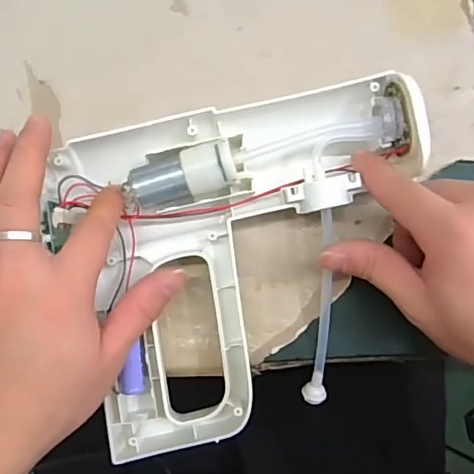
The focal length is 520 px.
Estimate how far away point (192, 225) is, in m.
0.269
